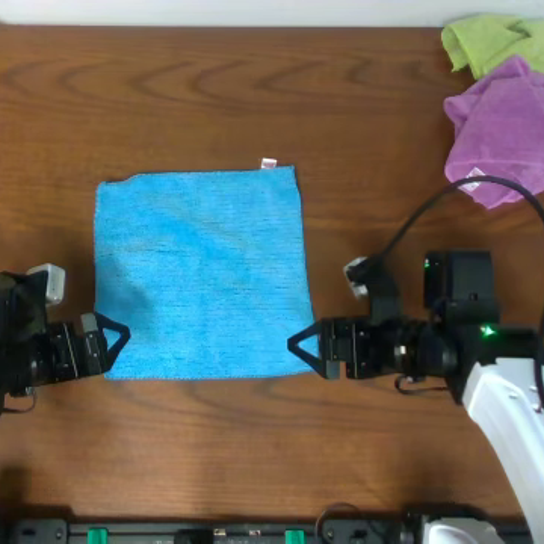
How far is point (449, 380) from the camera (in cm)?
61.5
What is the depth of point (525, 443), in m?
0.503
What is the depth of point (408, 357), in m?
0.695
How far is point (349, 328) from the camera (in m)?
0.722
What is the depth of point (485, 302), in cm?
64.5
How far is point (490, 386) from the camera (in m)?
0.550
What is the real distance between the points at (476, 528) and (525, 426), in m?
0.192
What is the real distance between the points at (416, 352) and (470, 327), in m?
0.098
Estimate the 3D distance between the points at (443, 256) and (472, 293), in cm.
4.7
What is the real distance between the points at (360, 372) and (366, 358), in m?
0.017
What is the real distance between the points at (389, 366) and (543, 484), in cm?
24.8
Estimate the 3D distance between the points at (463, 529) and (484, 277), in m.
0.238
